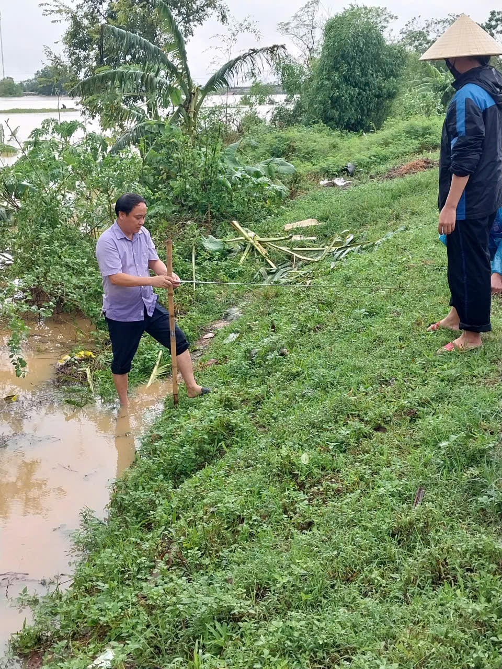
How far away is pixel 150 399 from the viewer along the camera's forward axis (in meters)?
5.13

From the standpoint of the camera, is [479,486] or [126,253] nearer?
[479,486]

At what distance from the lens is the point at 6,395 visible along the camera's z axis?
17.7 ft

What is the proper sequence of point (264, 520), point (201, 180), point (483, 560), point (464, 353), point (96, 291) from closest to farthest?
point (483, 560) → point (264, 520) → point (464, 353) → point (96, 291) → point (201, 180)

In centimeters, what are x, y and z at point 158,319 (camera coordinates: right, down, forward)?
(-67, -11, 445)

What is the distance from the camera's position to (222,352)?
5.35 metres

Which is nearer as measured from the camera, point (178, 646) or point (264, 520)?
point (178, 646)

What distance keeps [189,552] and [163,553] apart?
201mm

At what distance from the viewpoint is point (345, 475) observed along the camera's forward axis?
3107 mm

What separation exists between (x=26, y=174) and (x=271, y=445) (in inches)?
223

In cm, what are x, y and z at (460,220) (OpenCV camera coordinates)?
(121, -66, 355)

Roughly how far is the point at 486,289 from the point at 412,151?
9116mm

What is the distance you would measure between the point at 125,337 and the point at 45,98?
14.4 m

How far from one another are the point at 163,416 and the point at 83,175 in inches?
151

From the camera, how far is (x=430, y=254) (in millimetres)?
6016

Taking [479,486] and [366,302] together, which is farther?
[366,302]

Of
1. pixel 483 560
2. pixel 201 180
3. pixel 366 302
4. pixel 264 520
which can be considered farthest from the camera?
pixel 201 180

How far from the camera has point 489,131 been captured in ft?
11.3

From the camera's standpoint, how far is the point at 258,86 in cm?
1702

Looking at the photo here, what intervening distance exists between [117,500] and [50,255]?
407 centimetres

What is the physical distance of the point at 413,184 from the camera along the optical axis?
894 cm

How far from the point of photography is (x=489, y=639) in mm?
2029

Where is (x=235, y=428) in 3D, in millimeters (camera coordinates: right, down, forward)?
(-98, 602, 3936)
